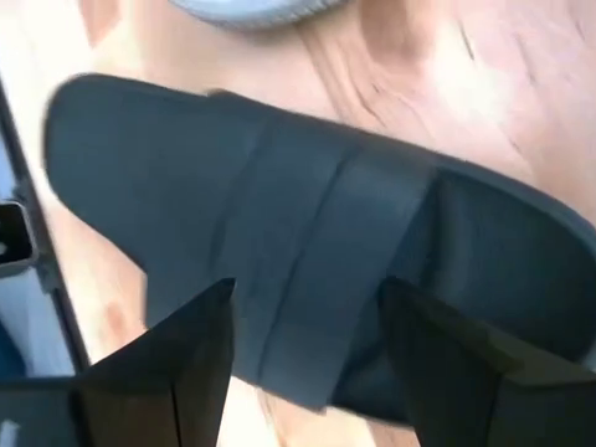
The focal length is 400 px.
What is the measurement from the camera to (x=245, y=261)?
13.9 centimetres

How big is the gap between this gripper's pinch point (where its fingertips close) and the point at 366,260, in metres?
0.020

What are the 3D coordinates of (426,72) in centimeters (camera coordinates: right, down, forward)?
(4.3, -5.0, 13.6)

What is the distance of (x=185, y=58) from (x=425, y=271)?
14.4 cm

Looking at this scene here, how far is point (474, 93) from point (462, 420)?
100 mm

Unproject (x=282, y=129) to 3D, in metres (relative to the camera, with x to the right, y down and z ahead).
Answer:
(-0.005, -0.031, 0.133)

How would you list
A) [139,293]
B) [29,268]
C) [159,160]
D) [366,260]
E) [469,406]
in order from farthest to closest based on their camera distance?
[29,268]
[139,293]
[159,160]
[366,260]
[469,406]

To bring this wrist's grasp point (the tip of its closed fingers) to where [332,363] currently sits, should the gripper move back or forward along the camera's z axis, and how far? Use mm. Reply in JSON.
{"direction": "forward", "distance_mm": 20}

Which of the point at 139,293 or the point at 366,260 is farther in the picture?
the point at 139,293

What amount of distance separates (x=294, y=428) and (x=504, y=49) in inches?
6.61

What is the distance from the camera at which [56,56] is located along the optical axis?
0.790 ft

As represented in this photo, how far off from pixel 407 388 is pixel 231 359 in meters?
0.041

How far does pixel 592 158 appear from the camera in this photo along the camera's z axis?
0.384 ft

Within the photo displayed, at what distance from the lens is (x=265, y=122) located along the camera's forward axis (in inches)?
5.37

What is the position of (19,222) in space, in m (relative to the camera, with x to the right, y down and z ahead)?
(-0.182, 0.000, 0.251)

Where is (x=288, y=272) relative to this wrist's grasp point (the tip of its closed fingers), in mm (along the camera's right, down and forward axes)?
(-7, -3, 21)

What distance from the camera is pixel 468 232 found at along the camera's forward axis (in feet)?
0.427

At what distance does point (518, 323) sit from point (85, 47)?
25.2cm

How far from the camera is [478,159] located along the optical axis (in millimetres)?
131

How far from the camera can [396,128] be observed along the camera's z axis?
14.3 centimetres

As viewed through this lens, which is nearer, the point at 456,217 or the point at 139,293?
the point at 456,217

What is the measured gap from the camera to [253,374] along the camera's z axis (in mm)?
142

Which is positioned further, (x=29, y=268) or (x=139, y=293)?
(x=29, y=268)

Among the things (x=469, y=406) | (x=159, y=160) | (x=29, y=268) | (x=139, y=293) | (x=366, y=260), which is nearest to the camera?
(x=469, y=406)

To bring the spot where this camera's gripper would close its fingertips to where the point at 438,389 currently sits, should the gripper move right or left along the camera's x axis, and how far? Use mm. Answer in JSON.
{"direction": "right", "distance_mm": 22}

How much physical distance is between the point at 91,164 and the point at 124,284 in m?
0.078

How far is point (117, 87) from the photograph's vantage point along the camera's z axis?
0.181 m
